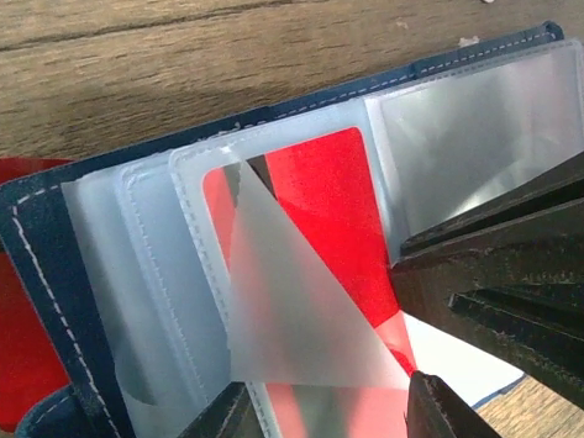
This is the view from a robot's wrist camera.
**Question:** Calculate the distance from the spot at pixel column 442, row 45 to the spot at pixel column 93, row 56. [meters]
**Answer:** Looks like 0.093 meters.

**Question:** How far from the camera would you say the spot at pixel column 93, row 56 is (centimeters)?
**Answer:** 10.2 centimeters.

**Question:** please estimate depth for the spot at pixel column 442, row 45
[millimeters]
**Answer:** Maybe 138 millimeters.

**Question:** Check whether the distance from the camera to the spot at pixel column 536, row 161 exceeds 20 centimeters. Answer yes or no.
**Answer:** no

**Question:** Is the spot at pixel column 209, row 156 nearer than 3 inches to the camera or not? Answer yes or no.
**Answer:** no

